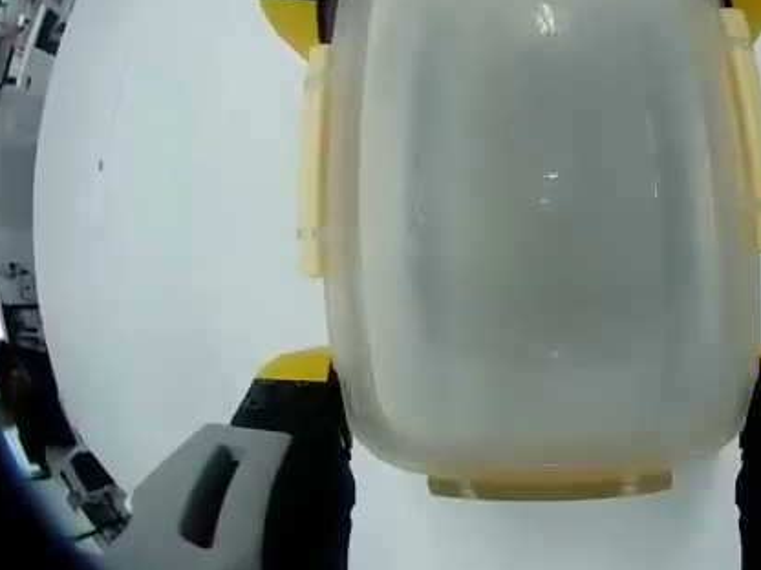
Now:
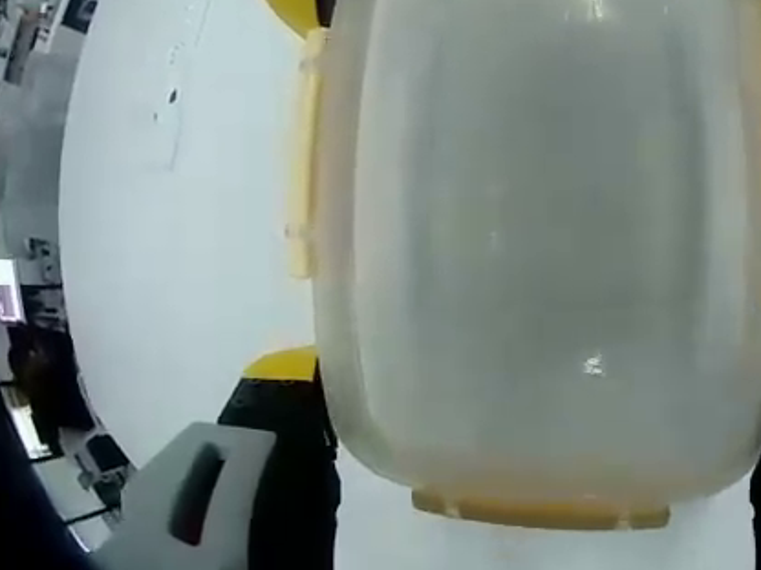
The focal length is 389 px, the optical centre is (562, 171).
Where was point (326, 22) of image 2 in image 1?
moved
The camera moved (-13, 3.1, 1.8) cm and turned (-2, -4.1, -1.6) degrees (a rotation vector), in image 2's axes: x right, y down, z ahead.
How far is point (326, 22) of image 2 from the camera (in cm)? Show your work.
Same point in image 1: it moved, so can't triangulate
Depth by eye ≈ 8.8 cm
